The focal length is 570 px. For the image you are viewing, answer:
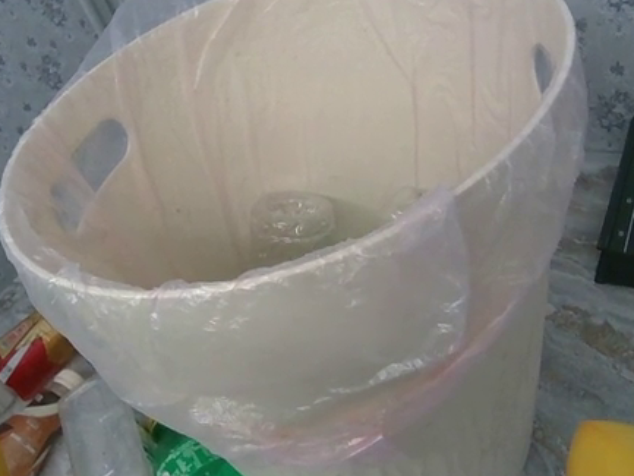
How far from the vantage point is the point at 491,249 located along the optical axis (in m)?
0.18

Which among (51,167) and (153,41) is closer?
(51,167)

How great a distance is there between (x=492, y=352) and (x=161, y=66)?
25.9 cm

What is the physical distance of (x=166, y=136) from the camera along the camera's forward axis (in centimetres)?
37.5

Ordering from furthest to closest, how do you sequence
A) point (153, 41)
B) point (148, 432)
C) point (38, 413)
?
point (38, 413)
point (148, 432)
point (153, 41)

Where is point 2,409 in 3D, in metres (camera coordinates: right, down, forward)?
(-0.321, 0.175, 0.561)

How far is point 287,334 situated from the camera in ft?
0.57

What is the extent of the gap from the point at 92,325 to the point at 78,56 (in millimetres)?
735

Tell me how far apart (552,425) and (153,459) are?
295 millimetres

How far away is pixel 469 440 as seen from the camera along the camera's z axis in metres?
0.28

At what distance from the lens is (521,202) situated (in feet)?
0.60

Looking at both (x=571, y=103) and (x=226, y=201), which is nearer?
(x=571, y=103)

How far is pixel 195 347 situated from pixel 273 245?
0.881ft

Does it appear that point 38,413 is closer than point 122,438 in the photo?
No

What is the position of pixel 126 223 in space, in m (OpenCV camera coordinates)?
(-0.120, -0.009, 0.353)

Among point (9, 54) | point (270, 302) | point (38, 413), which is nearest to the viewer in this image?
point (270, 302)

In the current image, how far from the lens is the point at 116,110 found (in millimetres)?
342

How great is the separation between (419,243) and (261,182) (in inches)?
11.18

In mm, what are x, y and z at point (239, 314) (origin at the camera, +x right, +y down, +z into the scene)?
(-23, 23, 169)

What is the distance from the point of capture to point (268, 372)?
0.18m

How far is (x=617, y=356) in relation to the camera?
439 mm

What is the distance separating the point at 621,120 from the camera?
0.59 meters

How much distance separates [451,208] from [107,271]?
0.22 meters
